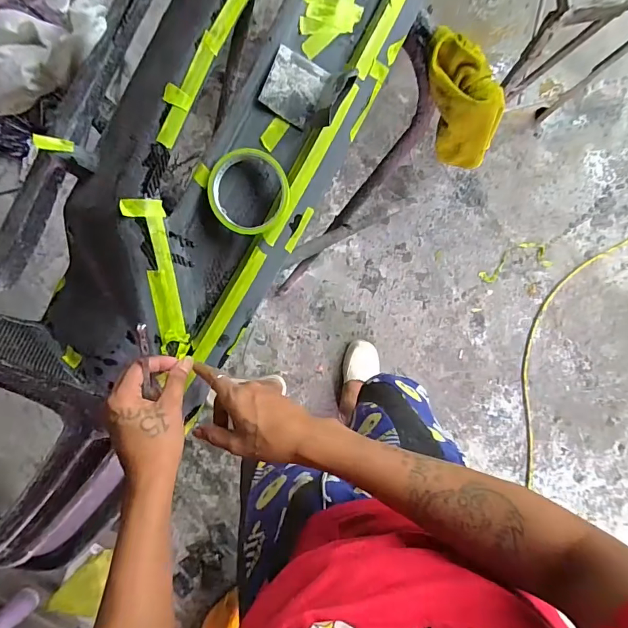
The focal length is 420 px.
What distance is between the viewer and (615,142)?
1.314 m

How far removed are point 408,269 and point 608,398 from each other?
2.465ft

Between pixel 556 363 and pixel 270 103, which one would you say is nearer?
pixel 270 103

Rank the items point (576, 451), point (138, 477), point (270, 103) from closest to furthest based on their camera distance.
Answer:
point (138, 477) < point (270, 103) < point (576, 451)

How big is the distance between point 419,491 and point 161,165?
41.1 centimetres

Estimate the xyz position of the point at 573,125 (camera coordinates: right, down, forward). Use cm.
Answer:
(81.4, -59.2, 130.2)

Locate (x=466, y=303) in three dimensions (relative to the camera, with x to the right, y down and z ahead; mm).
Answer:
(487, -33, 1328)

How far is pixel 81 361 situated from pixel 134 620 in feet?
0.981

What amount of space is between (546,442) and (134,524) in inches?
52.44

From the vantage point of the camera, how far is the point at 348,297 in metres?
1.344

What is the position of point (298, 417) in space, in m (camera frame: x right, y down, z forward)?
(-0.015, 0.103, 0.412)

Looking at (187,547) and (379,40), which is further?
(187,547)

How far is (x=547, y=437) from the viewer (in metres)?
1.322

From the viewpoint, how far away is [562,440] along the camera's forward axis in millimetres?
1316

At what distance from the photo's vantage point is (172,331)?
479mm

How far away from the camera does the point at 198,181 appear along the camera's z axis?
459 mm

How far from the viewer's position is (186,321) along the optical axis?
49.5 centimetres

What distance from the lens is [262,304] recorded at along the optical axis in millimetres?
1341

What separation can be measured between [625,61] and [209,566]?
7.012 feet

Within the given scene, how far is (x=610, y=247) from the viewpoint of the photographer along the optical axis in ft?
4.298

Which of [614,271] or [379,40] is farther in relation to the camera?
[614,271]

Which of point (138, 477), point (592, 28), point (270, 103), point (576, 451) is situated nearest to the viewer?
point (138, 477)

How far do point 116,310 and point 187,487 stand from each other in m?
1.098
